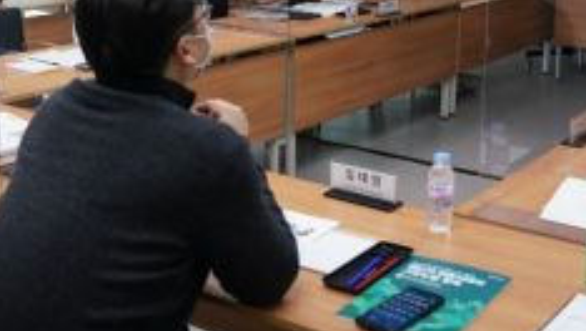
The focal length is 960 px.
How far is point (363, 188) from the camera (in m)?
2.215
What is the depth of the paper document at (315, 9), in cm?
510.5
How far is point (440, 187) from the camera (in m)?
2.016
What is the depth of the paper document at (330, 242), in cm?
193.9
